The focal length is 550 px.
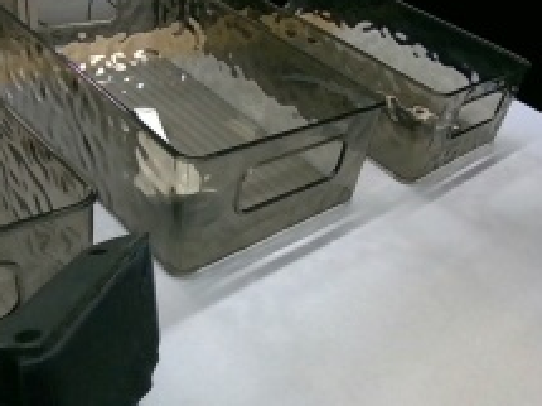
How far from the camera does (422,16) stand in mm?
523

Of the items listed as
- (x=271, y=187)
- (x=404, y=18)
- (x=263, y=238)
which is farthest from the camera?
(x=404, y=18)

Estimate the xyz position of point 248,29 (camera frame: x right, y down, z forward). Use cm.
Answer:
(-1.6, -13.0, 41.7)

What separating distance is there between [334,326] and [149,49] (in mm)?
329

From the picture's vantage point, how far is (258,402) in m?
0.244

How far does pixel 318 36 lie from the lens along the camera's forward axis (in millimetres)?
428

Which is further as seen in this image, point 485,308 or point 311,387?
point 485,308

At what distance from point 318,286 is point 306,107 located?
5.65 inches

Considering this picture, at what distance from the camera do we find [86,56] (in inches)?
18.61

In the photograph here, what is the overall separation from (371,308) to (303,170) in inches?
5.17

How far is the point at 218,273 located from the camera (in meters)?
0.304

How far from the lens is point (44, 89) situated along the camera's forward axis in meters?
0.345

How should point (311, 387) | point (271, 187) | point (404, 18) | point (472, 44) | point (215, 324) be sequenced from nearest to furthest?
point (311, 387) < point (215, 324) < point (271, 187) < point (472, 44) < point (404, 18)

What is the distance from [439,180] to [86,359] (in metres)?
0.391

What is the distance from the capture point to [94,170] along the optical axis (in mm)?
327

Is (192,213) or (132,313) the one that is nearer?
(132,313)

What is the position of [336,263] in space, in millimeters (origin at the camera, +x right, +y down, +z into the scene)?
(40, 37, 327)

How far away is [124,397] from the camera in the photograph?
0.281 ft

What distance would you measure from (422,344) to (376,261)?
0.215 feet

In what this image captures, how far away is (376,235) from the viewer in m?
0.356

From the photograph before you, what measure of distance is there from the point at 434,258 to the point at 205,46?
0.256m

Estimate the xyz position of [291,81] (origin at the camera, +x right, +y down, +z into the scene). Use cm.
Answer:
(1.6, -8.7, 39.9)

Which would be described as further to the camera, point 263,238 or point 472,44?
point 472,44
